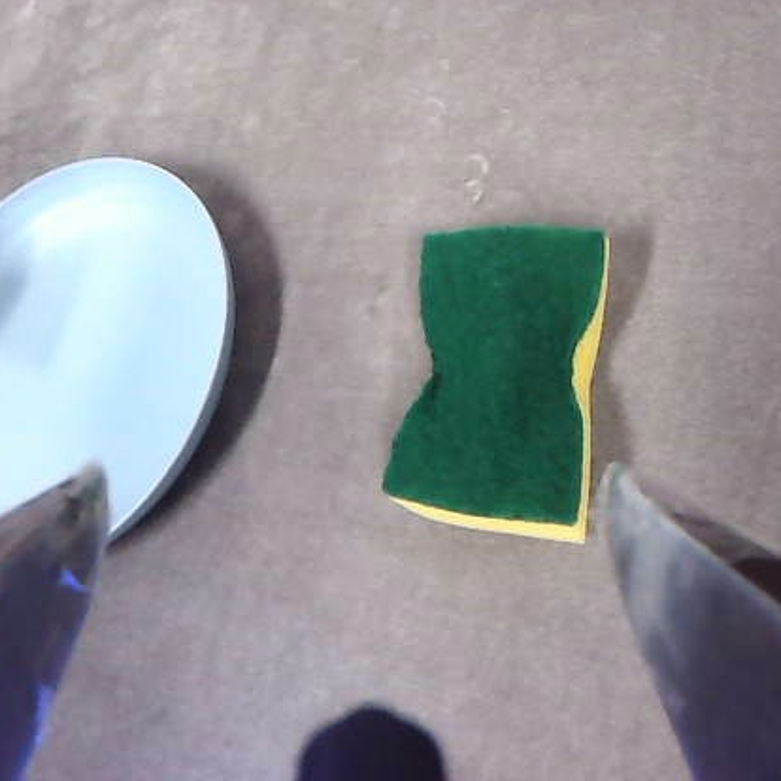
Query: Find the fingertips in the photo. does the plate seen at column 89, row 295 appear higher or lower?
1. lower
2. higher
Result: 2. higher
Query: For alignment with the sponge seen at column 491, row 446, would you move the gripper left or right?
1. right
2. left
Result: 1. right
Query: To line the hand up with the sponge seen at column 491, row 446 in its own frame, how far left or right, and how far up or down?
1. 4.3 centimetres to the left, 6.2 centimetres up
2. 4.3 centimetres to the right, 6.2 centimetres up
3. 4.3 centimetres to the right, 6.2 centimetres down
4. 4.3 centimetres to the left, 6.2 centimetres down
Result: 3. 4.3 centimetres to the right, 6.2 centimetres down
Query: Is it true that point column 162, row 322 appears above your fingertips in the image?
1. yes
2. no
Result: 1. yes
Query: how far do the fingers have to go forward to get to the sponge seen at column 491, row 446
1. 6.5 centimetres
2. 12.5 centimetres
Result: 2. 12.5 centimetres
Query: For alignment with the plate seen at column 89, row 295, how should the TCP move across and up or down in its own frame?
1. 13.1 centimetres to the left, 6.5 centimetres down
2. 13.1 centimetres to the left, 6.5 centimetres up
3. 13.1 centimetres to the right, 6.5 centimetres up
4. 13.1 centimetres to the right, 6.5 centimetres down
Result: 1. 13.1 centimetres to the left, 6.5 centimetres down
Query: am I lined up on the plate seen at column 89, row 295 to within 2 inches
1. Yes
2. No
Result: 2. No
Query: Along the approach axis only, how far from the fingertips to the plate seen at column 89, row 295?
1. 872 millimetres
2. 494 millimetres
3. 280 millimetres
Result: 3. 280 millimetres
